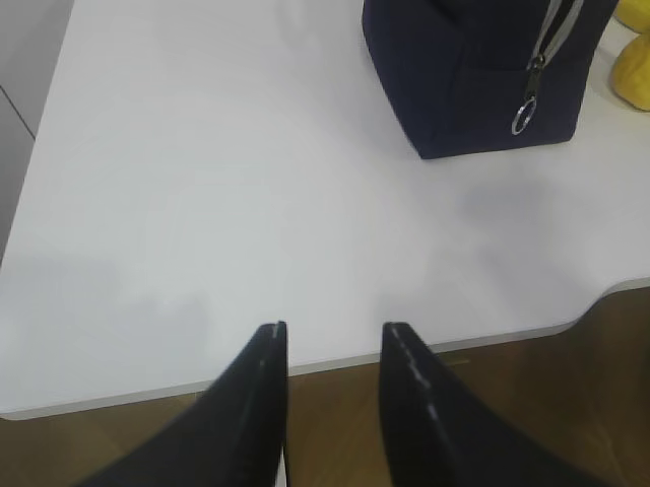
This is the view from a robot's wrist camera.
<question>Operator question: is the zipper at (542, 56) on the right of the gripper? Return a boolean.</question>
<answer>True</answer>
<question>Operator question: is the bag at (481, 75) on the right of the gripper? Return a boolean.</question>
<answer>True</answer>
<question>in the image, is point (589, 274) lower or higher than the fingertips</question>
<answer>Higher.</answer>
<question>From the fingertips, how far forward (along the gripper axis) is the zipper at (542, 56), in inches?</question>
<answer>11.3 in.</answer>
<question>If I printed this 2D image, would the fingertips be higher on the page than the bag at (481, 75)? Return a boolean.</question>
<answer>False.</answer>
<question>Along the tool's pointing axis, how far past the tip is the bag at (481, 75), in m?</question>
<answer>0.289 m.</answer>
